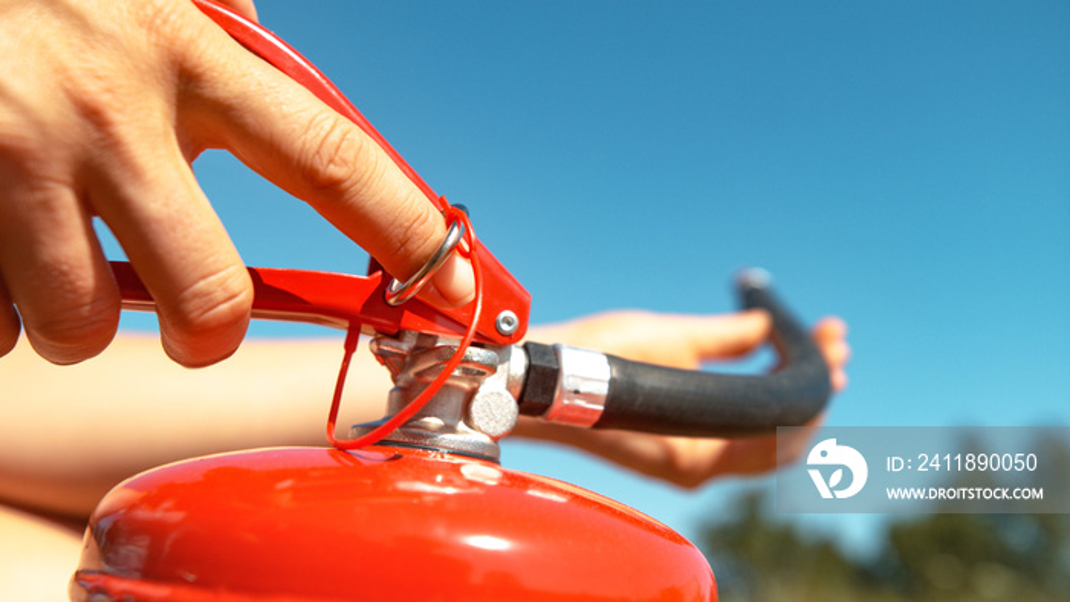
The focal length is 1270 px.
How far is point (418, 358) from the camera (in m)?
0.586
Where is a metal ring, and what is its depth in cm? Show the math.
Position in the image: (427, 269)
Edge pixels: (390, 304), (463, 225)
Apparent size = √((463 − 390)² + (304 − 225)²) = 108 px
Physical size ≈ 4.6 cm
Depth = focal length × physical size / apparent size = 1270 × 4.6 / 108 = 54.1 cm
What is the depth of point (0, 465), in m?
0.738
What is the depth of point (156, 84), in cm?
48.6
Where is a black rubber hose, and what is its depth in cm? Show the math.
Position in the image: (725, 390)
Edge pixels: (593, 427), (823, 359)
Apparent size = √((823 − 593)² + (427 − 359)²) = 240 px
Physical size ≈ 13.5 cm
Depth = focal length × physical size / apparent size = 1270 × 13.5 / 240 = 71.4 cm
